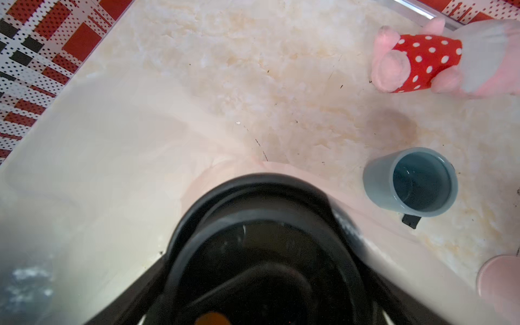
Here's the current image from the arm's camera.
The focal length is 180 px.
What vertical direction in the picture is the pink plush near (468, 64) from the short grey-blue cup near (410, 183), up or down? Answer: Up.
Relative to the pink plush near (468, 64), is the gripper on the right or the left in this photo? Answer: Left.
The short grey-blue cup near (410, 183) must be brought in line with the gripper. Does it move left or right in the image? Answer: Left.
Would the gripper's fingertips be past the pink plush near (468, 64) after a 40 cm push forward? Reply YES or NO. Answer: YES.
So if the arm pushes the gripper 7 cm forward, do the fingertips end up past the short grey-blue cup near (410, 183) or not? Reply YES or NO. Answer: NO.
